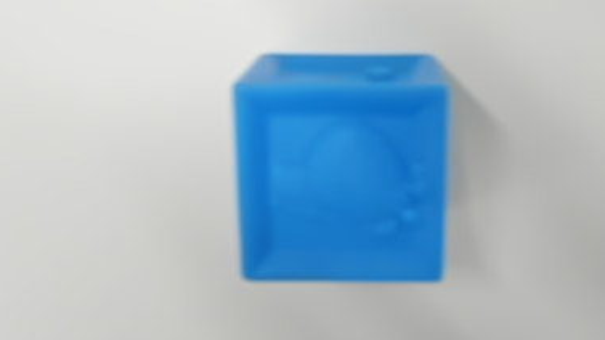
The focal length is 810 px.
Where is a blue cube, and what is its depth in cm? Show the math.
Pixel: (341, 133)
Opposite edges: (238, 167), (445, 167)
Size in the image = 445 - 238 = 207 px
Real size ≈ 5.2 cm
Depth = focal length * real size / size in the image = 810 * 5.2 / 207 = 20.3 cm
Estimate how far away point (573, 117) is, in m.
0.255
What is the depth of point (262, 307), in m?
0.273
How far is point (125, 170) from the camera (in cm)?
26.0
